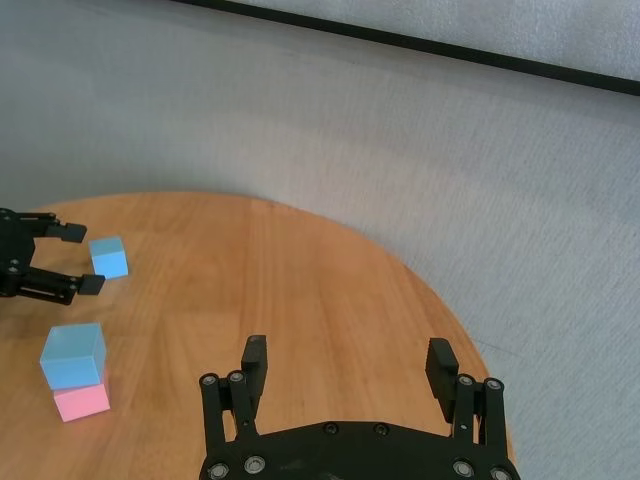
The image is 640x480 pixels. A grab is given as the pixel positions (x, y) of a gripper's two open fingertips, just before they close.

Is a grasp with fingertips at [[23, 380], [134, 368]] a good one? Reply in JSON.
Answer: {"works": true}

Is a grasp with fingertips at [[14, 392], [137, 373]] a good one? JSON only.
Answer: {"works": true}

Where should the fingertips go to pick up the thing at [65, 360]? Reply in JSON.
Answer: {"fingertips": [[35, 379], [123, 367]]}

